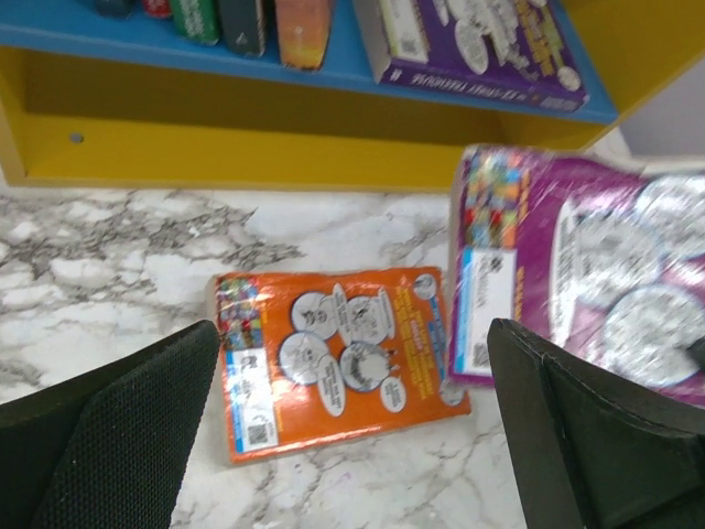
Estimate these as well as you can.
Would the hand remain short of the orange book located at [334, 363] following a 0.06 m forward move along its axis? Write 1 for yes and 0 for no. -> 1
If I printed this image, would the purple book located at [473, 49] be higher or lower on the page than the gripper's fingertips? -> The purple book located at [473, 49] is higher in the image.
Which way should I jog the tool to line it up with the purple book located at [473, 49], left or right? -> The answer is right.
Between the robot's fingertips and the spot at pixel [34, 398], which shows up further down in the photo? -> In the photo, the spot at pixel [34, 398] appears further down.
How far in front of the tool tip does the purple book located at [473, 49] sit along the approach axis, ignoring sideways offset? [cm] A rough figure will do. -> The purple book located at [473, 49]: 27 cm.
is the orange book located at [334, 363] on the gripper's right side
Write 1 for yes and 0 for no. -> 0
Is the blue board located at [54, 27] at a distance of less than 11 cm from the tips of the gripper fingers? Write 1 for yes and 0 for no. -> 0
